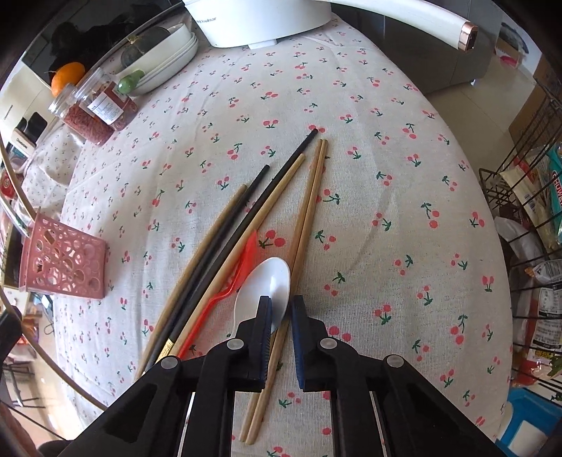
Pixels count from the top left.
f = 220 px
Measured from the camera, the spot at pixel <214, 163> is 17.1 centimeters away.
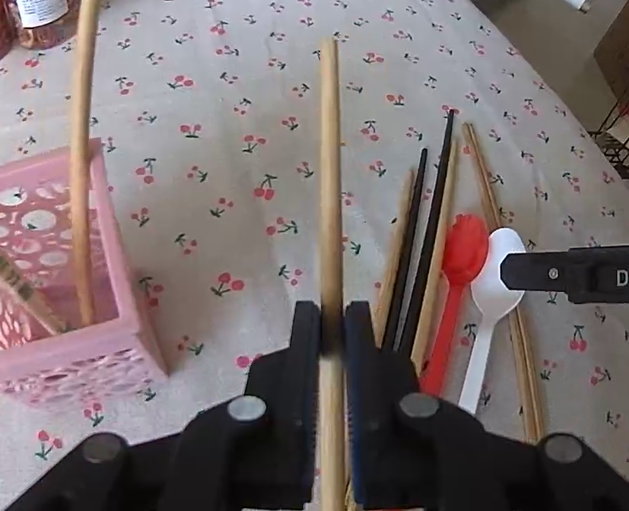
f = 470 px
Measured from the camera, the spot at pixel <477, 208> is 29.0 centimeters away.
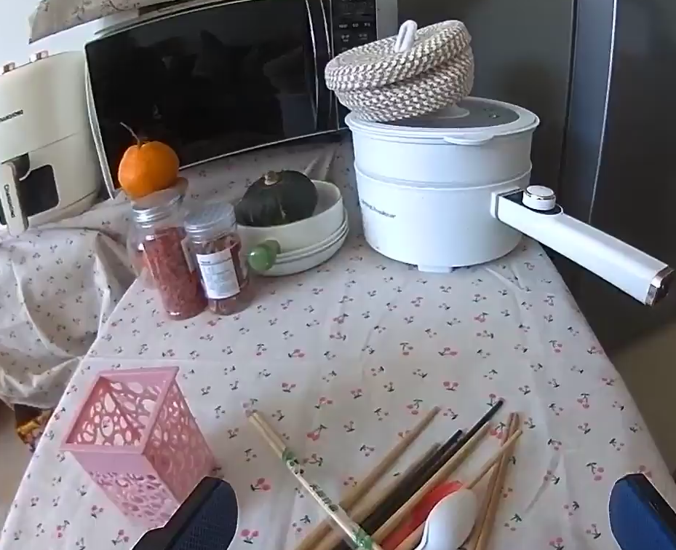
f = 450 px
Measured from the camera, the spot at pixel <121, 125> is 58.9 centimeters away.
